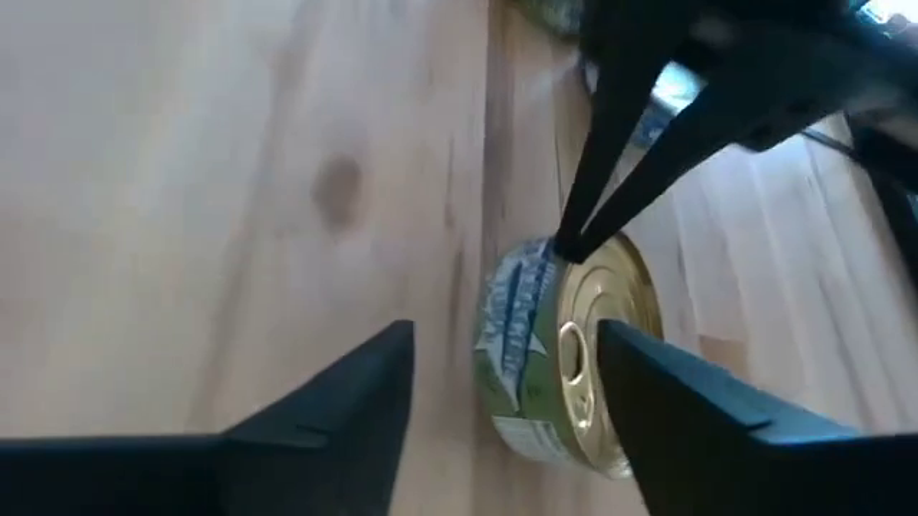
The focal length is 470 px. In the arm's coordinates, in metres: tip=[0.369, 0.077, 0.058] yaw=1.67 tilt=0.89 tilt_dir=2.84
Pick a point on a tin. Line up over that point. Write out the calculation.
Tin: pixel (565, 364)
Going straight down, the gripper lands at: (410, 388)
Error right in the picture ~ 0.028 m
Error up in the picture ~ 0.001 m
Picture right, in the arm's axes = (cos(yaw), sin(yaw)) = (cos(1.67), sin(1.67)) = (-0.099, 0.995)
Picture up, in the arm's axes = (-sin(yaw), cos(yaw)) = (-0.995, -0.099)
Move = error right * picture right + error up * picture up = 0.028 * (-0.099, 0.995) + 0.001 * (-0.995, -0.099) = (-0.004, 0.028) m
Target = tip + move = (0.369, 0.077) + (-0.004, 0.028) = (0.365, 0.105) m
Distance to move = sqrt((-0.004)**2 + 0.028**2) = 0.028 m
Lined up before the move (within 0.02 m)? 0.028 >= 0.02, so no
